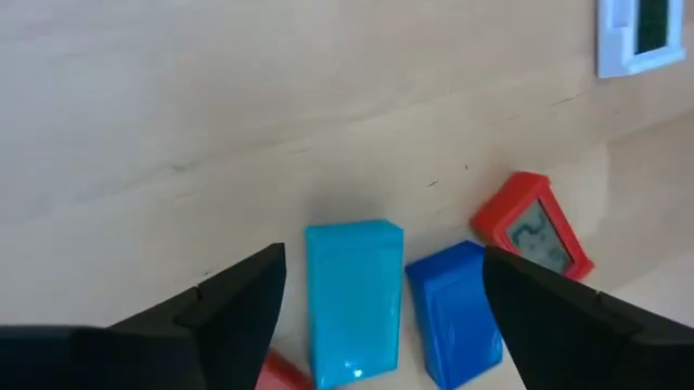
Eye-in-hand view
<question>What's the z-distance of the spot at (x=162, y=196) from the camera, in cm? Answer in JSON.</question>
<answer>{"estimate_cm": 11.4}</answer>
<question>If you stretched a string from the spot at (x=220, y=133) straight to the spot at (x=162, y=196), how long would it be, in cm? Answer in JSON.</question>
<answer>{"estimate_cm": 2.8}</answer>
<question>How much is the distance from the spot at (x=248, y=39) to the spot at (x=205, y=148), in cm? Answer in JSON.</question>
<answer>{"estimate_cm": 3.8}</answer>
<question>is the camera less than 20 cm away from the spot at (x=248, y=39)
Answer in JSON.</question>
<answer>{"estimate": true}</answer>
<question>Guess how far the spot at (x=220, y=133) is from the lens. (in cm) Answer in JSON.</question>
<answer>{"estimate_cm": 11.6}</answer>
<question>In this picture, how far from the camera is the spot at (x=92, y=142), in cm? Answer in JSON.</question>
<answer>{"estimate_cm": 10.4}</answer>
